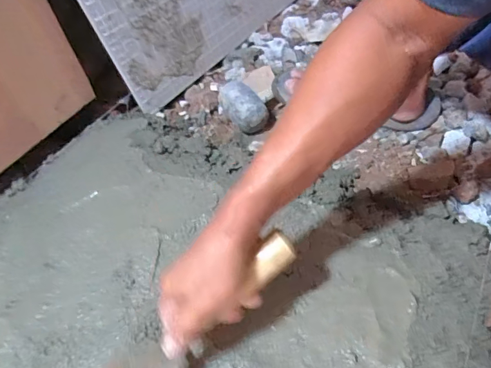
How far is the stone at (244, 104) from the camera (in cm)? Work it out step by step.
Opposite edges: (223, 84), (264, 130)
Physical size ≈ 10.4 cm
Size in pixels = √((264 − 223)² + (130 − 84)²) = 62 px
Focal length ≈ 400 px
Distance from the camera = focal length × physical size / size in pixels = 400 × 10.4 / 62 = 67.1 cm
